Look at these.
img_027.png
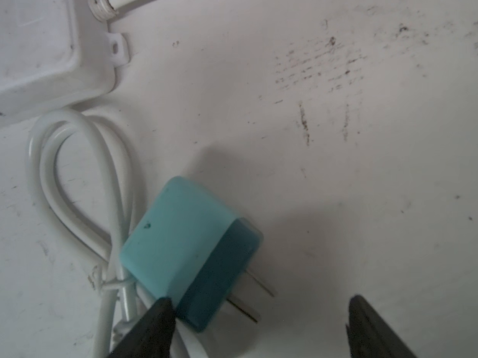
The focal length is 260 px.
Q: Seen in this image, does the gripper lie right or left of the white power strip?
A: right
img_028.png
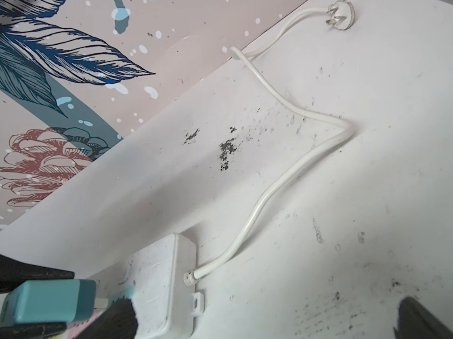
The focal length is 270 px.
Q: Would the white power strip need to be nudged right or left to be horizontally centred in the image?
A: right
